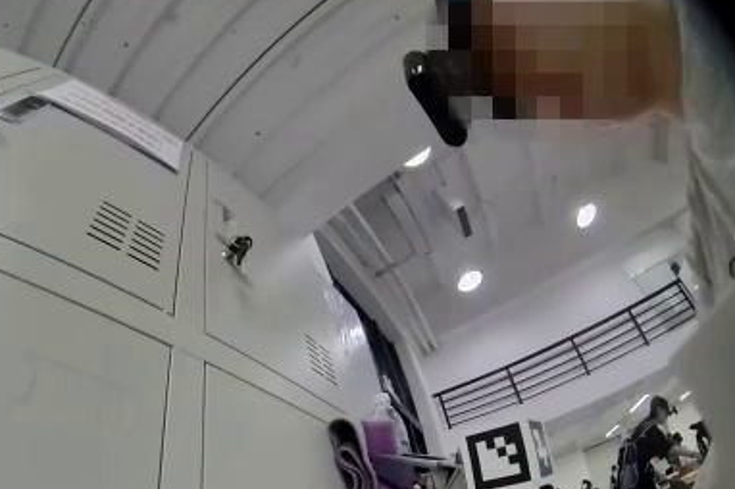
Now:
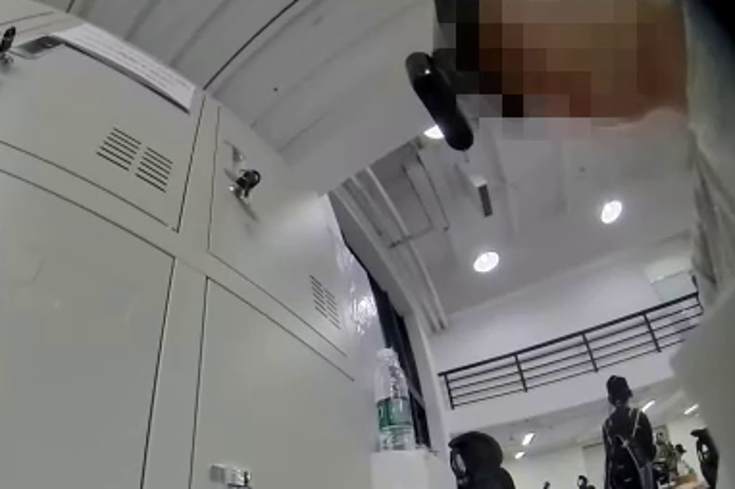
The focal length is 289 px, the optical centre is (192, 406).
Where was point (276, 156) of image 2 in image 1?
[262, 205]
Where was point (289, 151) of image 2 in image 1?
[273, 194]
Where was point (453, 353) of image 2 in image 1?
[445, 373]
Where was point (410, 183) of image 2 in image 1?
[391, 213]
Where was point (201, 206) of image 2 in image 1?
[194, 281]
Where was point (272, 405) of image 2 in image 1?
[274, 485]
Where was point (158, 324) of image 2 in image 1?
[159, 423]
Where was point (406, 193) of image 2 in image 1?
[388, 223]
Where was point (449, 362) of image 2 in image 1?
[442, 383]
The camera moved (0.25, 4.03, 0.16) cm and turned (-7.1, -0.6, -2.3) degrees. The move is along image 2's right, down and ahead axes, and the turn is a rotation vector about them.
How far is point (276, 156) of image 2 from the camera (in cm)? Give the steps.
Match in image 1: (262, 205)
Lens distortion: too large to triangulate
Depth by eye ≈ 45.7 cm
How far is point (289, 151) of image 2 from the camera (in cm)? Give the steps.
Match in image 1: (273, 194)
Lens distortion: too large to triangulate
Depth by eye ≈ 113.9 cm
